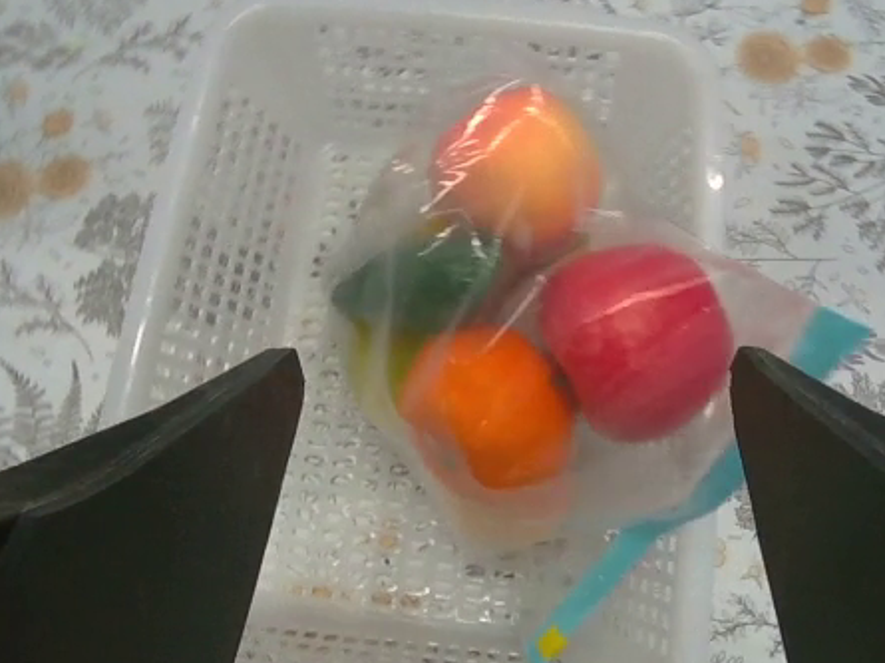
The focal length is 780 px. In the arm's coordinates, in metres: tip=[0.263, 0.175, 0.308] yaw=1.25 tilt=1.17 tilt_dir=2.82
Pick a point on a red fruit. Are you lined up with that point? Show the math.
Red fruit: pixel (635, 329)
Where the gripper would land if lowered vertically: (517, 436)
Error right in the image: about 0.041 m
Error up in the image: about 0.033 m
Image right, in the arm's axes = (cos(yaw), sin(yaw)) = (cos(1.25), sin(1.25)) = (0.315, 0.949)
Image up, in the arm's axes = (-sin(yaw), cos(yaw)) = (-0.949, 0.315)
Move = error right * image right + error up * image up = 0.041 * (0.315, 0.949) + 0.033 * (-0.949, 0.315) = (-0.018, 0.049) m
New position = tip + move = (0.263, 0.175) + (-0.018, 0.049) = (0.245, 0.224) m
Length of the move = sqrt((-0.018)^2 + 0.049^2) = 0.052 m
Lined up (within 0.02 m)? 0.052 >= 0.02, so no
